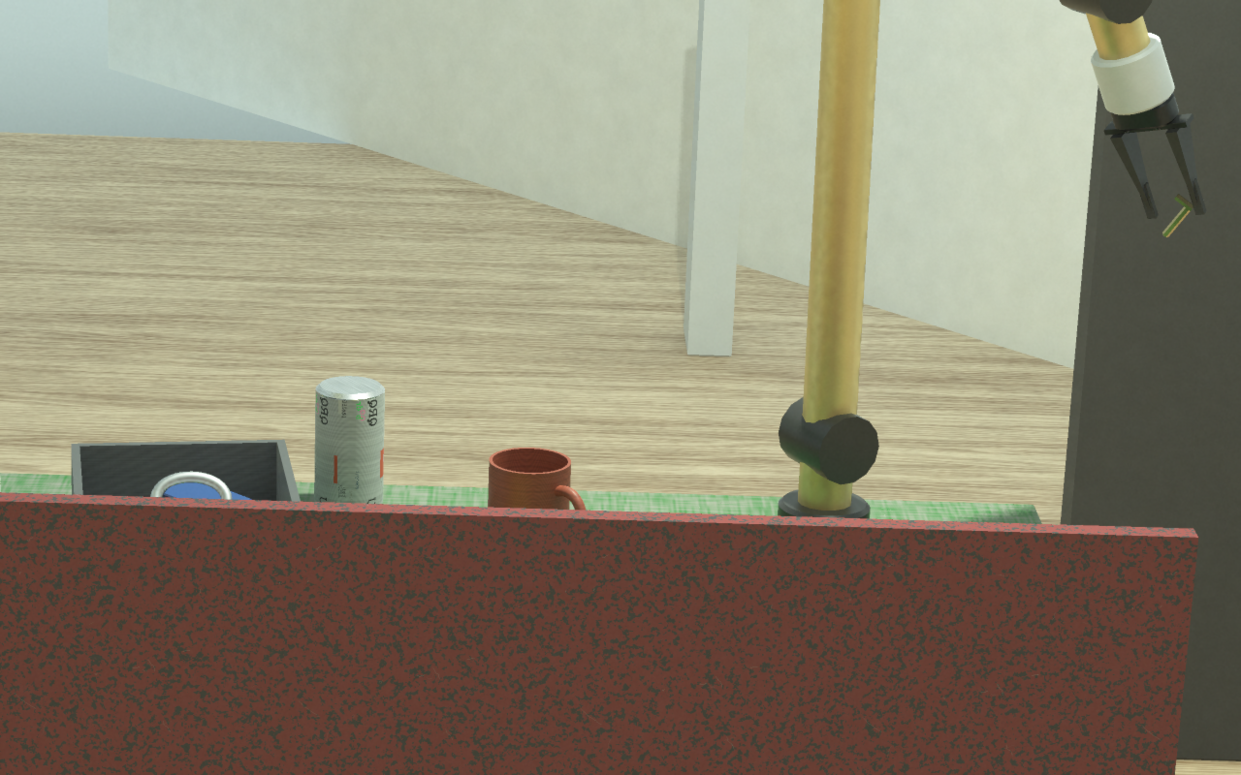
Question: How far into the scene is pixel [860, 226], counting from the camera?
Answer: 2.95 metres

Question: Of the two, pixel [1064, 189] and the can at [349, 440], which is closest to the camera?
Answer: the can at [349, 440]

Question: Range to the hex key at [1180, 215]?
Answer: 3.15 metres

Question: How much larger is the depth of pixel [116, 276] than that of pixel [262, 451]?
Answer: 3.29 metres

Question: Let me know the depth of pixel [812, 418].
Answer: 3.00 metres

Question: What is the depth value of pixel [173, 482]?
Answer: 2.83 metres

